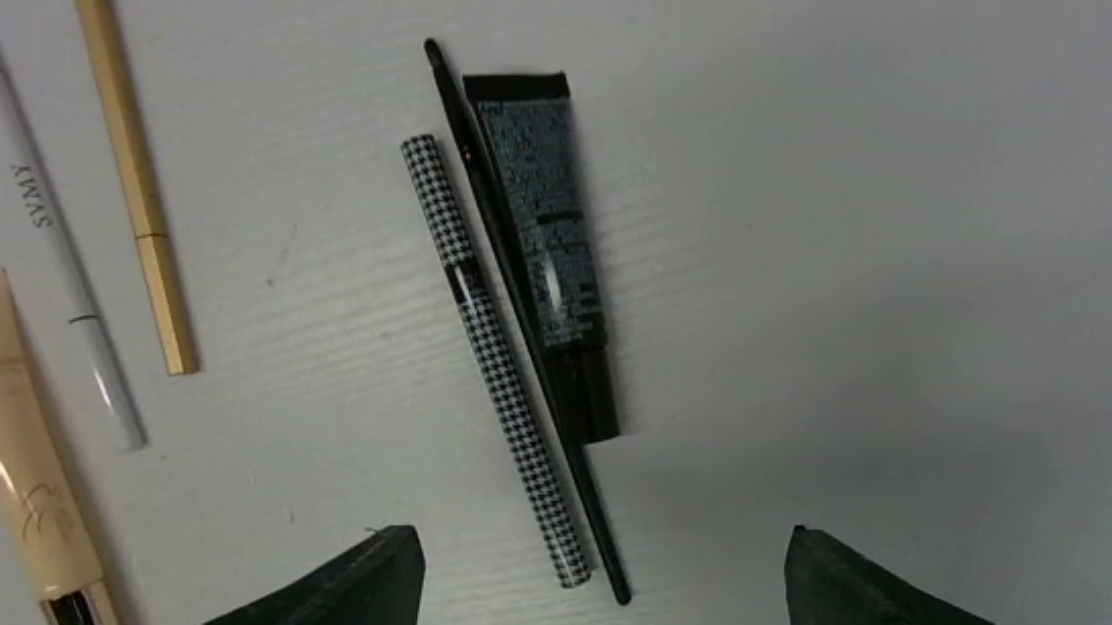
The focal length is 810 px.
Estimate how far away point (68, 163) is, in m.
0.23
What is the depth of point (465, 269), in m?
0.21
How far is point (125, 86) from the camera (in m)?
0.22
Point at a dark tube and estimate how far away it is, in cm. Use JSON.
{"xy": [522, 110], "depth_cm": 20.1}
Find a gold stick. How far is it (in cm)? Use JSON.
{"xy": [115, 88], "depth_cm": 21.9}
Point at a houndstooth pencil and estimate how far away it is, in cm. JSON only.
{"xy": [491, 349], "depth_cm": 21.4}
